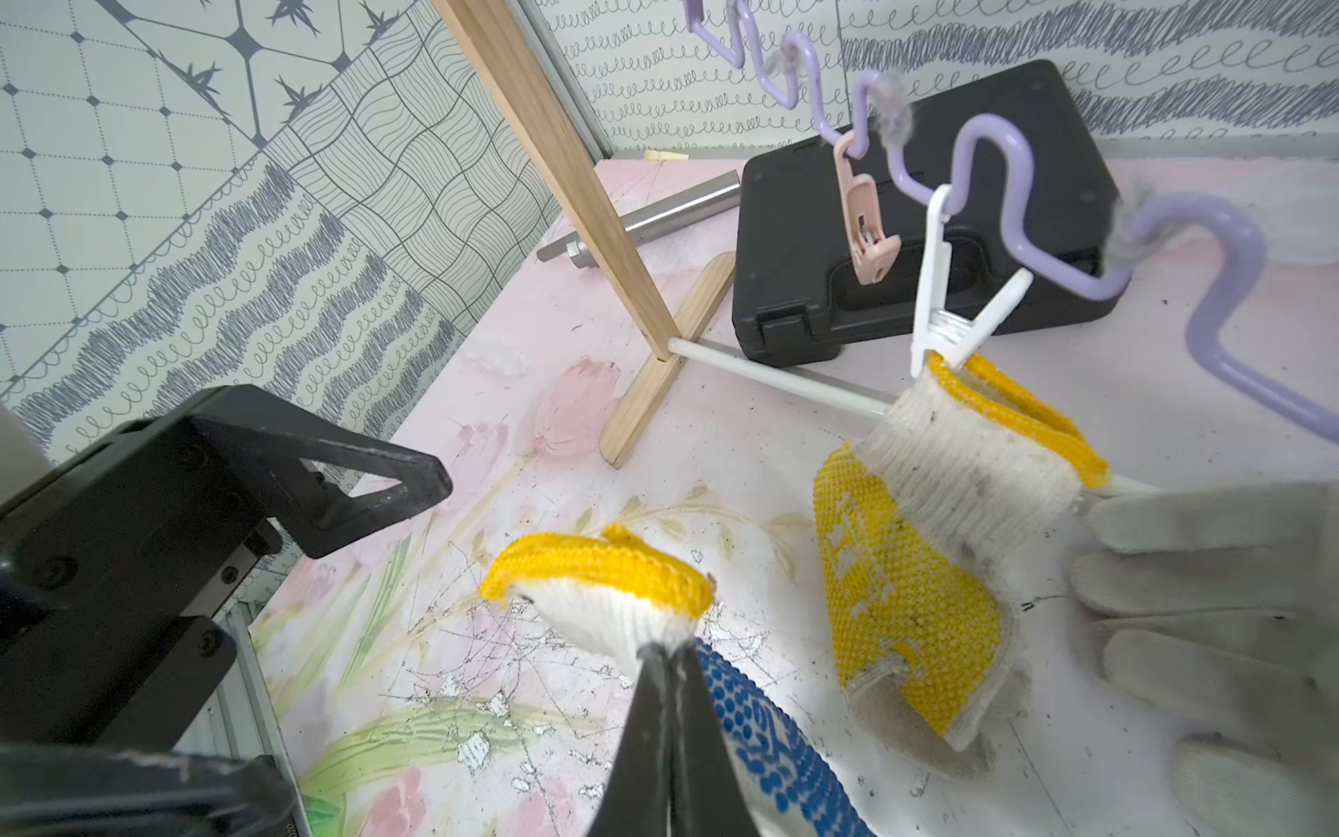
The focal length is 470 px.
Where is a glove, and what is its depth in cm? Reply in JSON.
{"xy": [973, 463], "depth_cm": 17.5}
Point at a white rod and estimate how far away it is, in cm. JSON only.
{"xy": [788, 381], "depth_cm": 34.3}
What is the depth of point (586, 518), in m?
0.391
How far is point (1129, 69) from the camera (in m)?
0.331
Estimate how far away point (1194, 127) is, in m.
0.337
